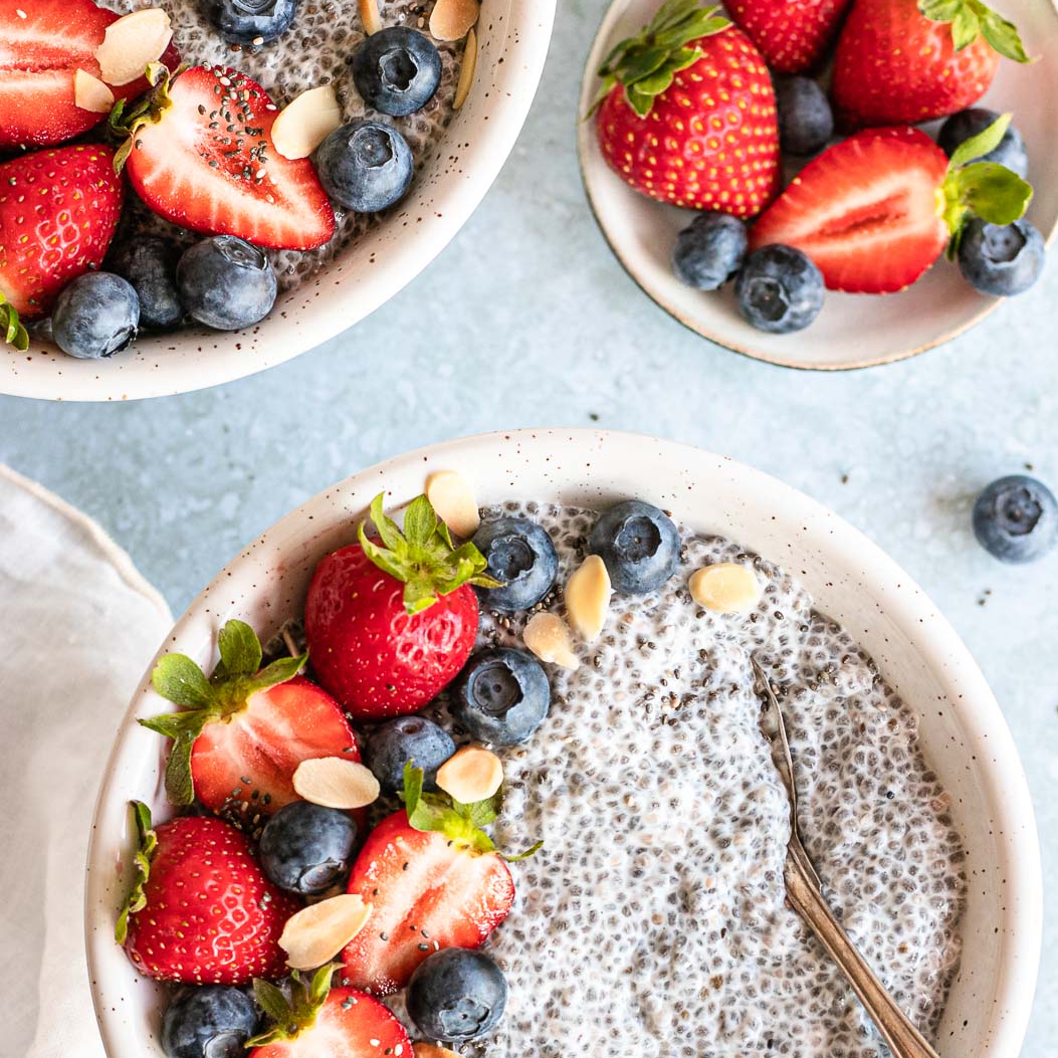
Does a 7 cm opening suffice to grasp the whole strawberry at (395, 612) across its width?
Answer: Yes.
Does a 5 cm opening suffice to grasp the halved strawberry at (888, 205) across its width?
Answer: Yes.
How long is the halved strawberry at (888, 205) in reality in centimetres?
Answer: 5.2 cm.
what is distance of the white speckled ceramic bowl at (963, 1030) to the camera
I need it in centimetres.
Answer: 36.4 cm.
